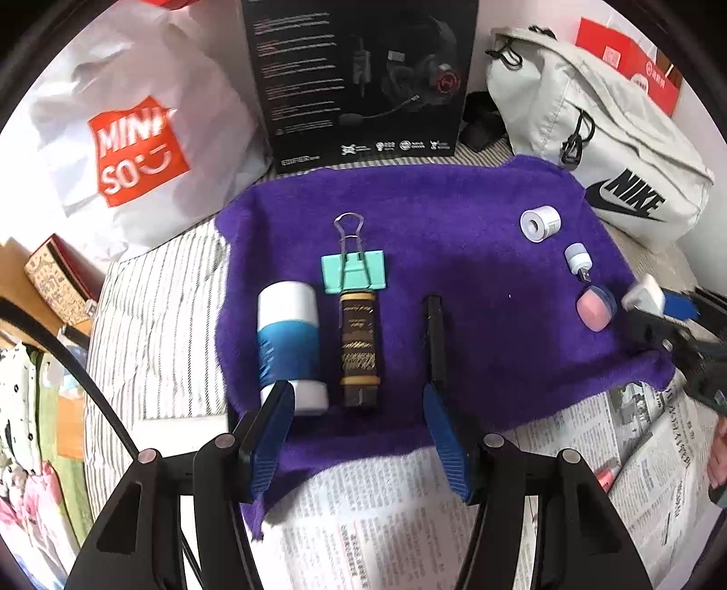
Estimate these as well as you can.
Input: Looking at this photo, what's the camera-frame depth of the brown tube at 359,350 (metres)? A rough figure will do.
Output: 0.16 metres.
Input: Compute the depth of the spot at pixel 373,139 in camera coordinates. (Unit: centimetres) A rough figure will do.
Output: 25 centimetres.
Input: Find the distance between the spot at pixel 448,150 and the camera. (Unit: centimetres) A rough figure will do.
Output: 27 centimetres.
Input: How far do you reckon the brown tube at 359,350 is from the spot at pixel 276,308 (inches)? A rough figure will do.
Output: 2 inches.
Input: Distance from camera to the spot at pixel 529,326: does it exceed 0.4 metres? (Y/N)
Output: N.
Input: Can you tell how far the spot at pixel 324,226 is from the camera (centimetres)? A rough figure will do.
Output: 22 centimetres.
